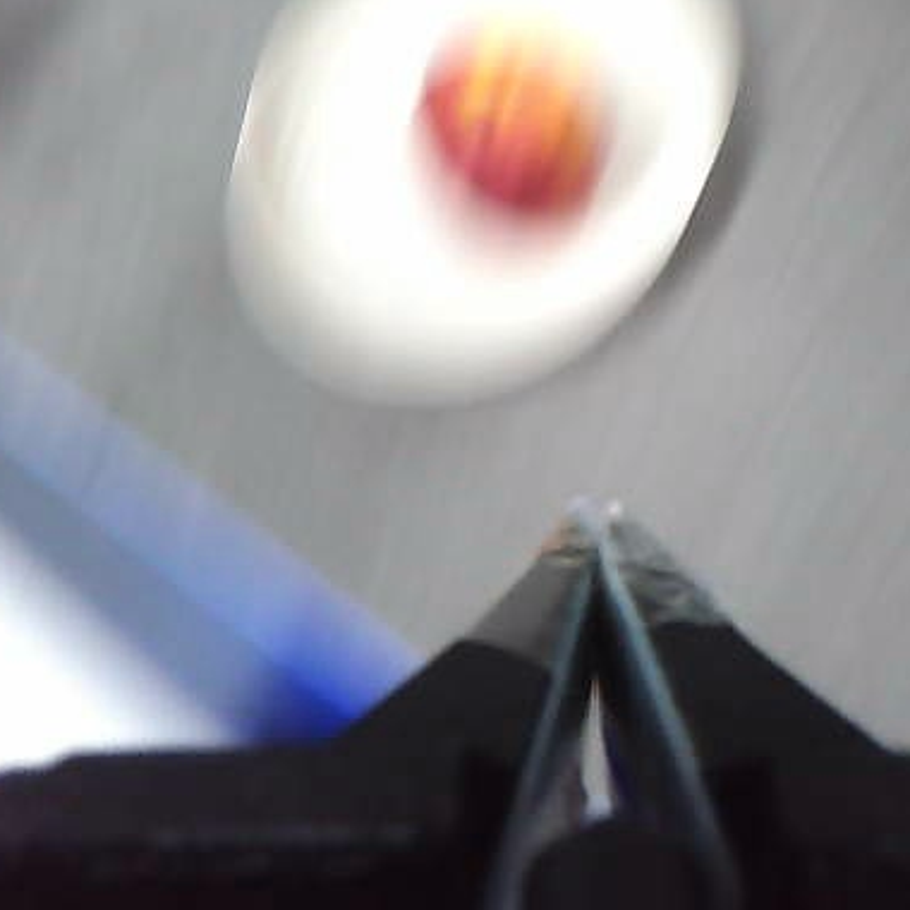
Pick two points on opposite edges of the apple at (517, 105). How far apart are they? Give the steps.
True size ≈ 6.4 cm
Edges: (493, 206), (533, 43)
Size in the image = √((533 − 493)² + (206 − 43)²) = 168 px
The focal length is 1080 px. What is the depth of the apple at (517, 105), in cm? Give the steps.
Depth = focal length × true size / size in the image = 1080 × 6.4 / 168 = 41.1 cm
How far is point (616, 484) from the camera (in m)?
0.40
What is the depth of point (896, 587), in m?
0.37
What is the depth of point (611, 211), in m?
0.45
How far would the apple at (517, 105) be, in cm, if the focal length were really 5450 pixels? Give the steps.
Depth = focal length × true size / size in the image = 5450 × 6.4 / 168 = 207.6 cm
